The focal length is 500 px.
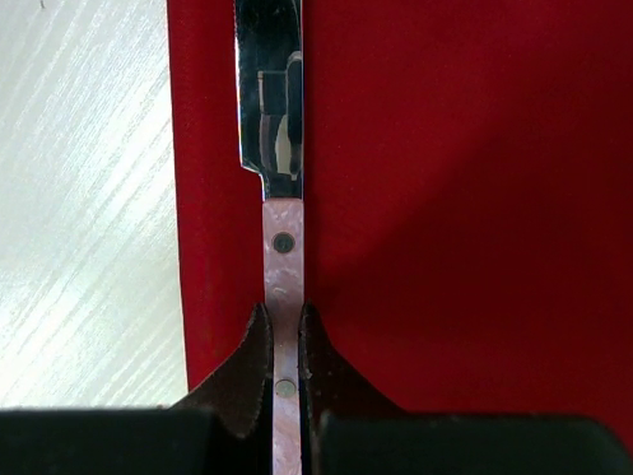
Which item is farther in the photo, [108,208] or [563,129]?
[108,208]

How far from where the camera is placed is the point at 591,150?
13.4cm

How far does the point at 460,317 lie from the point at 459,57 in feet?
0.245

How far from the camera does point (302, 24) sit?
12.9 cm

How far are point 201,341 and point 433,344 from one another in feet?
0.245

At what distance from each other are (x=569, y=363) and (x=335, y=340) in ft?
0.233

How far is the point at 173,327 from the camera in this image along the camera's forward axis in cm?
16.7

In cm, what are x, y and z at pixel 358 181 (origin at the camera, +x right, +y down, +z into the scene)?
(1.2, -1.6, 14.3)

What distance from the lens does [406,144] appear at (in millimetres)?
139

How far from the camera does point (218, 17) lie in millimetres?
133

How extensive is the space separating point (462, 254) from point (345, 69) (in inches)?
2.44

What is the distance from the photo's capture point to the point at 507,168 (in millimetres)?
138

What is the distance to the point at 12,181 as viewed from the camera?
0.157m

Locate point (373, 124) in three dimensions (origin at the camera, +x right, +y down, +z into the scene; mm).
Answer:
(16, -31, 138)

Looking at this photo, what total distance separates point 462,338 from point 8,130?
0.156 meters

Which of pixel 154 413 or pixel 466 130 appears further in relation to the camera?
pixel 466 130

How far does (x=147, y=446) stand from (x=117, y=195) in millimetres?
135

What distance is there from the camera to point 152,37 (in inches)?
5.45

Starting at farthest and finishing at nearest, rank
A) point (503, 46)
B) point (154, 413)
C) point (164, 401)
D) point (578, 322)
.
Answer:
point (164, 401) > point (578, 322) > point (503, 46) > point (154, 413)

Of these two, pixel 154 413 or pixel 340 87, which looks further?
pixel 340 87

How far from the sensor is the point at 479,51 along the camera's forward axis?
130 millimetres

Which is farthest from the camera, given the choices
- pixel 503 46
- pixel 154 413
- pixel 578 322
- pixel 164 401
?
pixel 164 401

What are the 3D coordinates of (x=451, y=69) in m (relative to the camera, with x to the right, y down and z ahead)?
(0.035, -0.044, 0.132)
